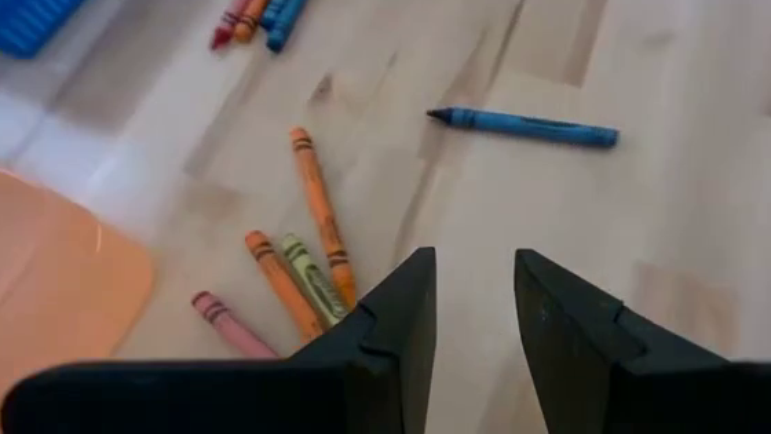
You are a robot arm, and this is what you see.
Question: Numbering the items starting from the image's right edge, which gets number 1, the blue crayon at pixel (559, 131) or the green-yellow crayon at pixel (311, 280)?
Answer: the blue crayon

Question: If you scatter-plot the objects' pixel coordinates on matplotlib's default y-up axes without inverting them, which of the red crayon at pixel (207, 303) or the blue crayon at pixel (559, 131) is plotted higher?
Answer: the red crayon

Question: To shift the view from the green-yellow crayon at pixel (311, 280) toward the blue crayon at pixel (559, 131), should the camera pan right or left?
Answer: right

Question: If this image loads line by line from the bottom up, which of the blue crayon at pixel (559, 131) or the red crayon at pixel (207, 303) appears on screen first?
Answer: the red crayon

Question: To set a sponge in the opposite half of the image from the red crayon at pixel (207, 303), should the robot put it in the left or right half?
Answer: right

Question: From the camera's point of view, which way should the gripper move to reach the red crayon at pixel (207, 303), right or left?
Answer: left

